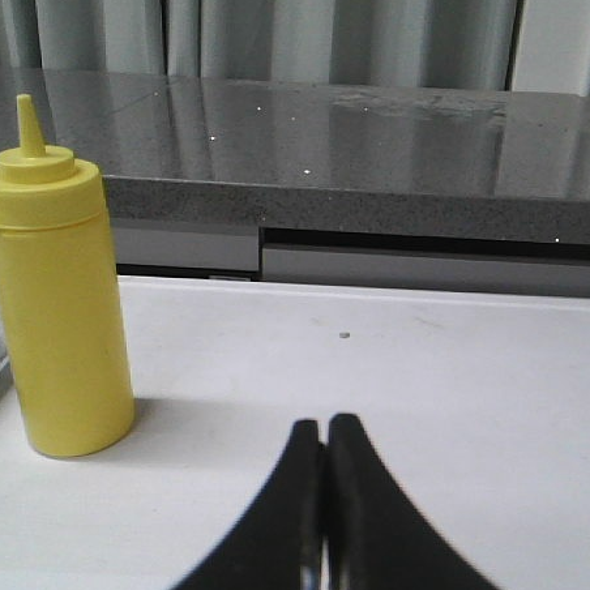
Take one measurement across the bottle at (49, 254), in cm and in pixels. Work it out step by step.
Actual size ≈ 19.3 cm
Edge pixels: (21, 94), (85, 453)
Size in pixels = √((85 − 21)² + (453 − 94)²) = 365 px
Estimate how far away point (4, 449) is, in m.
0.377
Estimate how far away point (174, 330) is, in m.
0.511
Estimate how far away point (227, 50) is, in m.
1.112
